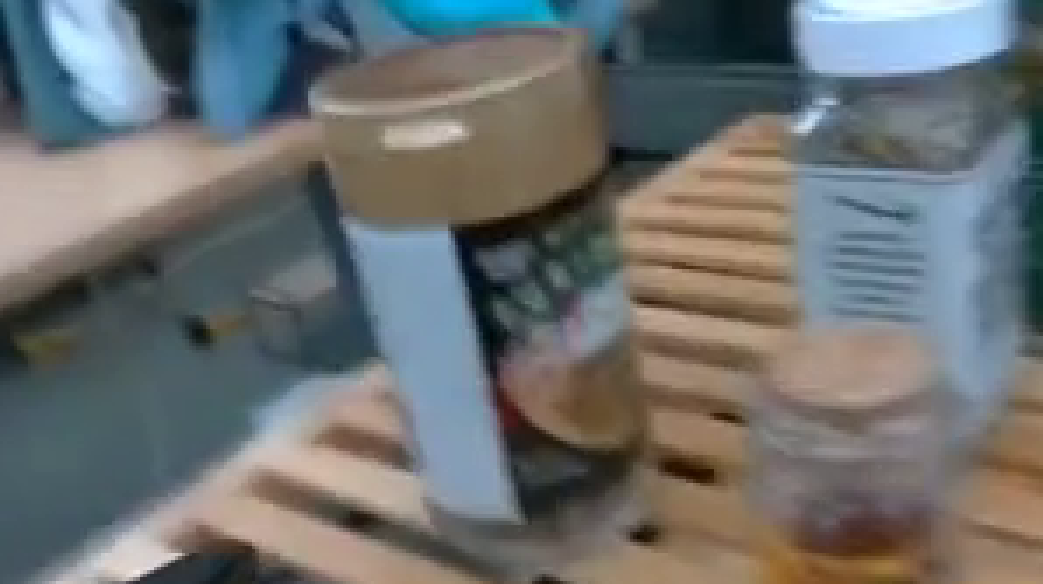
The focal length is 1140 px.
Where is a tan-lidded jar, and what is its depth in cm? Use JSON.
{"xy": [467, 138], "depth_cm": 21.4}
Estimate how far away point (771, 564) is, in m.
0.223
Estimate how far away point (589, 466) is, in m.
0.256
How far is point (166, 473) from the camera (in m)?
2.211
